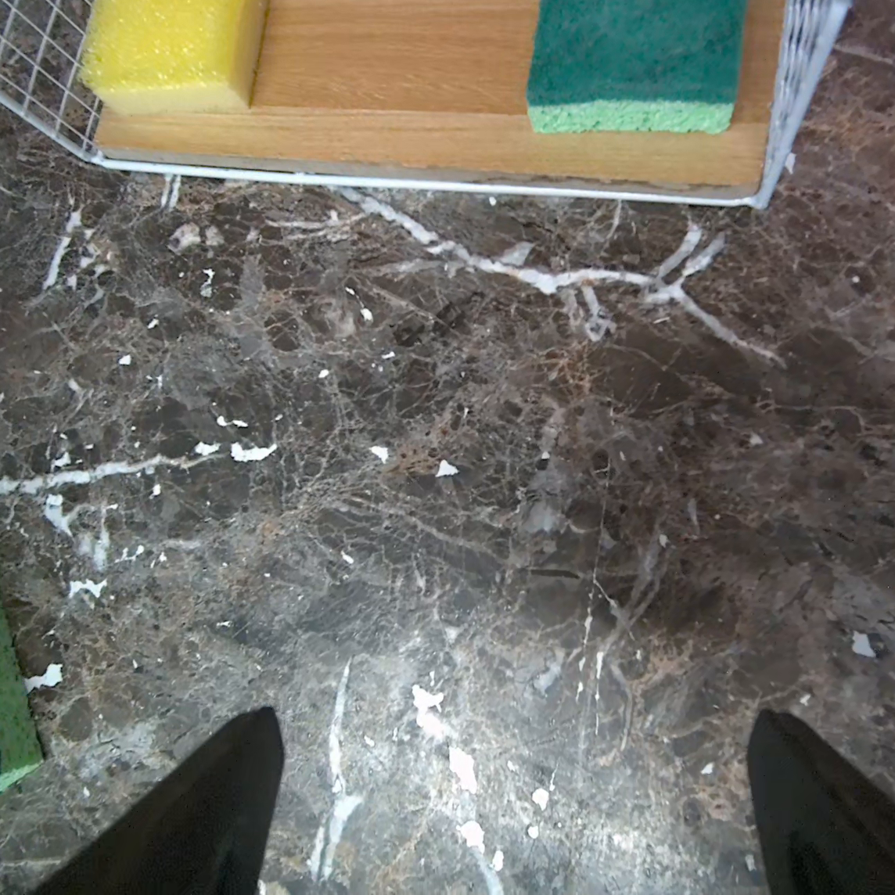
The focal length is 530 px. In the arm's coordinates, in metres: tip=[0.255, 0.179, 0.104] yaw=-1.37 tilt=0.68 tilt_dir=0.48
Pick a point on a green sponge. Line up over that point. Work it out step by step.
Green sponge: pixel (638, 19)
Spot straight below the gripper: (569, 645)
Offset right in the picture ≈ 0.030 m
Offset up in the picture ≈ 0.192 m
Picture right, in the arm's axes = (cos(yaw), sin(yaw)) = (cos(-1.37), sin(-1.37)) = (0.199, -0.980)
Picture up, in the arm's axes = (-sin(yaw), cos(yaw)) = (0.980, 0.199)
Move = offset right × picture right + offset up × picture up = 0.030 × (0.199, -0.980) + 0.192 × (0.980, 0.199) = (0.194, 0.009) m
Goal = tip + move = (0.255, 0.179) + (0.194, 0.009) = (0.449, 0.188) m
Length of the move = √(0.194² + 0.009²) = 0.194 m
Lined up already (within 0.02 m)? 0.194 ≥ 0.02, so no
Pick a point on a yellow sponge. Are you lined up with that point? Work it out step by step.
Yellow sponge: pixel (180, 9)
Spot straight below the gripper: (569, 645)
Offset right in the picture ≈ -0.153 m
Offset up in the picture ≈ 0.234 m
Picture right, in the arm's axes = (cos(yaw), sin(yaw)) = (cos(-1.37), sin(-1.37)) = (0.199, -0.980)
Picture up, in the arm's axes = (-sin(yaw), cos(yaw)) = (0.980, 0.199)
Move = offset right × picture right + offset up × picture up = -0.153 × (0.199, -0.980) + 0.234 × (0.980, 0.199) = (0.199, 0.197) m
Goal = tip + move = (0.255, 0.179) + (0.199, 0.197) = (0.454, 0.376) m
Length of the move = √(0.199² + 0.197²) = 0.280 m
Lined up (within 0.02 m)? 0.280 ≥ 0.02, so no
